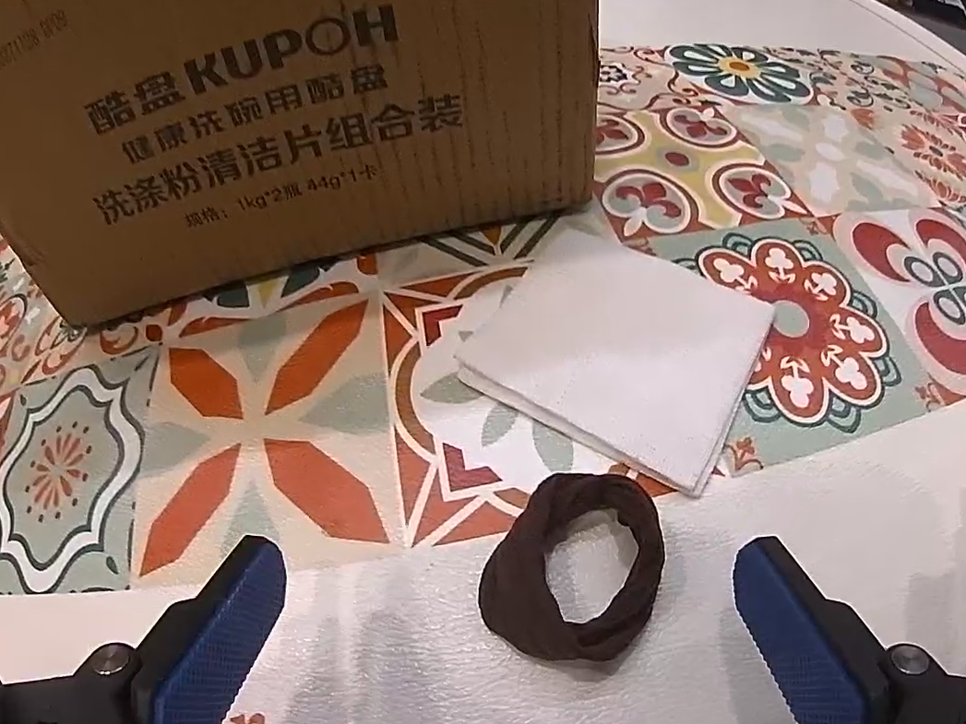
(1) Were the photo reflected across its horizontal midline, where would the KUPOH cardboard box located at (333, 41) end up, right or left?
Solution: left
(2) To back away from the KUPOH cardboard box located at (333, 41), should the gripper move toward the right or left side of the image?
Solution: right
